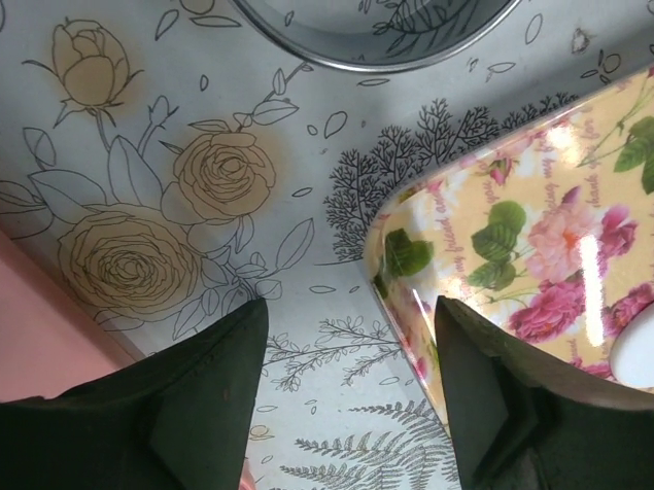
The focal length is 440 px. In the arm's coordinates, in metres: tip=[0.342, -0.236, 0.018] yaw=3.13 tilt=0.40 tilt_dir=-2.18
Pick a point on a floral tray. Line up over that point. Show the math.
Floral tray: pixel (547, 232)
Where the gripper would land: (346, 294)
Gap right in the image ≈ 0.071 m
Gap up in the image ≈ 0.020 m
Image right, in the arm's axes = (cos(yaw), sin(yaw)) = (cos(3.13), sin(3.13)) = (-1.000, 0.012)
Image up, in the arm's axes = (-sin(yaw), cos(yaw)) = (-0.012, -1.000)
Move = gap right * image right + gap up * image up = 0.071 * (-1.000, 0.012) + 0.020 * (-0.012, -1.000) = (-0.071, -0.019) m
Goal = tip + move = (0.342, -0.236) + (-0.071, -0.019) = (0.271, -0.255) m
Length of the move = sqrt((-0.071)^2 + (-0.019)^2) = 0.073 m
Lined up before the move (within 0.02 m)? 0.073 >= 0.02, so no
